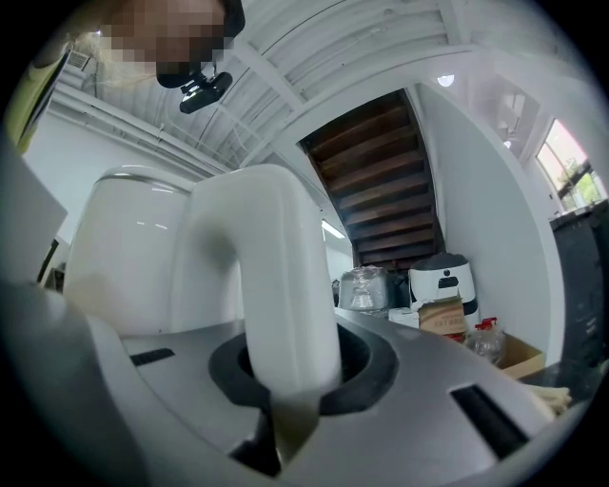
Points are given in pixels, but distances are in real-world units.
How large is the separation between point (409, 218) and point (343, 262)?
3421mm

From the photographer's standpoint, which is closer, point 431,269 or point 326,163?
point 431,269

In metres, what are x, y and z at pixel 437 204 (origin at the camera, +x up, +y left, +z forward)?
(0.469, -1.661, 1.420)

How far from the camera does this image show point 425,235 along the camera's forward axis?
170.3 cm

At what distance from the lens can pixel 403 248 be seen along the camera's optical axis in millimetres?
2030

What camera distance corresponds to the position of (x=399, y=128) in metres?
1.136

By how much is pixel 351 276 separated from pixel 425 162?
4.893ft

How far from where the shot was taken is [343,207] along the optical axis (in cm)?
193.2

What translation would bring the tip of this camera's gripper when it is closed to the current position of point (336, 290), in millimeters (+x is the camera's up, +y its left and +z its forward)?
(-1427, -911, 4005)

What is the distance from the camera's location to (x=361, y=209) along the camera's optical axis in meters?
1.952

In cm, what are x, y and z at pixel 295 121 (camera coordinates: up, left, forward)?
(119.9, 10.6, 119.5)

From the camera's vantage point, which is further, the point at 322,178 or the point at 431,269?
the point at 322,178

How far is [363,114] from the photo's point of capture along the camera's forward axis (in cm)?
118.3

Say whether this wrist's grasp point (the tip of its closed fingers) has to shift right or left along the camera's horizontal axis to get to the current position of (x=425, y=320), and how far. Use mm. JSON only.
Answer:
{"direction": "right", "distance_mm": 789}

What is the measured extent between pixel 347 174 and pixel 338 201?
40.2cm

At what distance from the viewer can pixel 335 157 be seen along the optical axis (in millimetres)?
1604

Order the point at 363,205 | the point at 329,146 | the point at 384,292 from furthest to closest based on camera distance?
the point at 363,205 → the point at 329,146 → the point at 384,292

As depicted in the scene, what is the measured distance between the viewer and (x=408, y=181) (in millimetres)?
1414

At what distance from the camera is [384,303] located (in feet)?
4.070

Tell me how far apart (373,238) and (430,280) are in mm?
1252

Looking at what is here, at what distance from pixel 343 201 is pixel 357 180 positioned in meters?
0.382

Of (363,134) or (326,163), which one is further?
(326,163)

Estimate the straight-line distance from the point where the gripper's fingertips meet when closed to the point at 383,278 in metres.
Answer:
1.514

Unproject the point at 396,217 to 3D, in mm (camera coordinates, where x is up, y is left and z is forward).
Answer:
(329, -1256, 1801)

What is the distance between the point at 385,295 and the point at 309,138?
2.000 metres

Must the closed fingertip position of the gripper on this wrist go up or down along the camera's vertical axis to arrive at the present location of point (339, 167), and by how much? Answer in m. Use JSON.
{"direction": "up", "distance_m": 0.953}

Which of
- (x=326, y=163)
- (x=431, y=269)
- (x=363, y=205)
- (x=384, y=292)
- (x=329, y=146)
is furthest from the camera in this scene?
(x=363, y=205)
